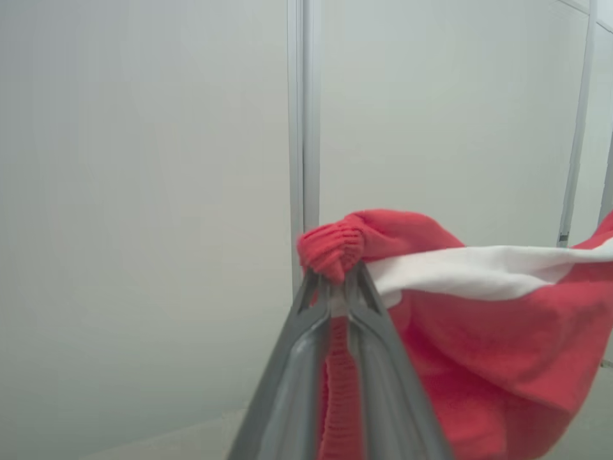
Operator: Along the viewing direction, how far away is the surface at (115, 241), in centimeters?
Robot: 58.6 centimeters
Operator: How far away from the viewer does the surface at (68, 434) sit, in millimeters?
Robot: 587 millimeters
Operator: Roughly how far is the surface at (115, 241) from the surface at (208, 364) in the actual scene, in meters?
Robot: 0.302 meters
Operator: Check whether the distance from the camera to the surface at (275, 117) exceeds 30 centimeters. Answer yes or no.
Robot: yes
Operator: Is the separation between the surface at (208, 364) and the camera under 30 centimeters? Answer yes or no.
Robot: no
